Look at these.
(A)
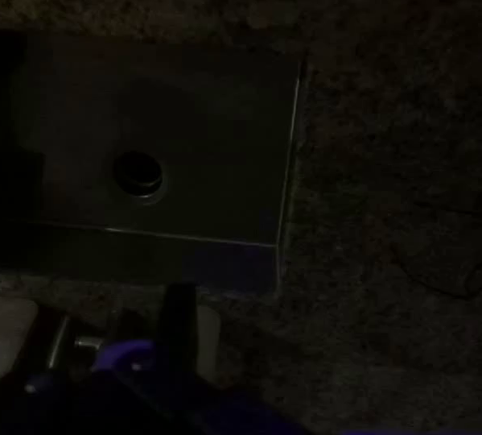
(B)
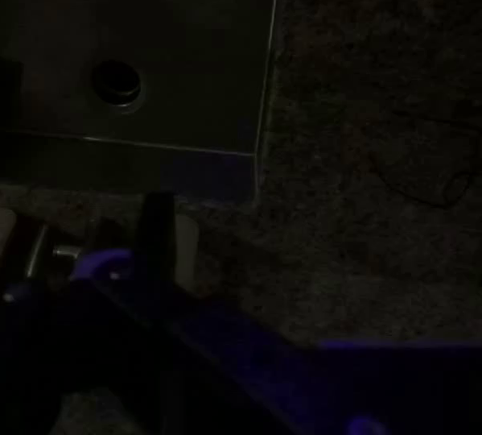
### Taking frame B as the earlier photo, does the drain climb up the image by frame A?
no

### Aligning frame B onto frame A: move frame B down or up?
down

